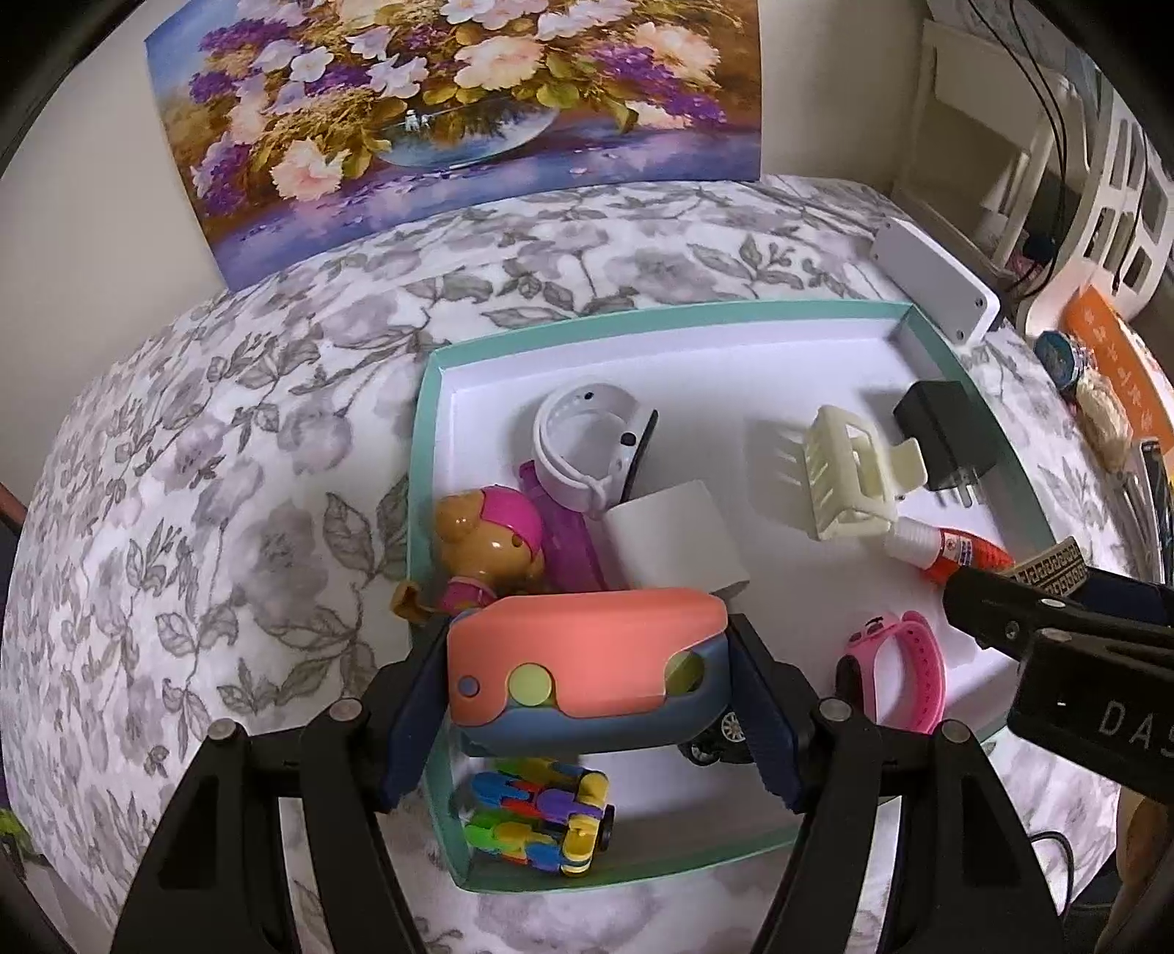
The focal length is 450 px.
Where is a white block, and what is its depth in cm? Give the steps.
Location: (679, 544)
Edges: (621, 573), (729, 531)
Size in the image = sqrt((729 - 621)^2 + (573 - 531)^2) = 116 px
Actual size ≈ 4.1 cm
Depth = focal length * actual size / size in the image = 450 * 4.1 / 116 = 15.9 cm
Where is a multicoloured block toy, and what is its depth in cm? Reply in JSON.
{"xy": [540, 815], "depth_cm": 11.0}
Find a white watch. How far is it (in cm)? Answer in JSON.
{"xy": [588, 445], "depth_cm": 20.8}
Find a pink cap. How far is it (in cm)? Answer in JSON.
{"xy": [511, 510], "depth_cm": 15.8}
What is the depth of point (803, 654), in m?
0.155
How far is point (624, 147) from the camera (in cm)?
32.4
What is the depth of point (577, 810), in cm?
10.9
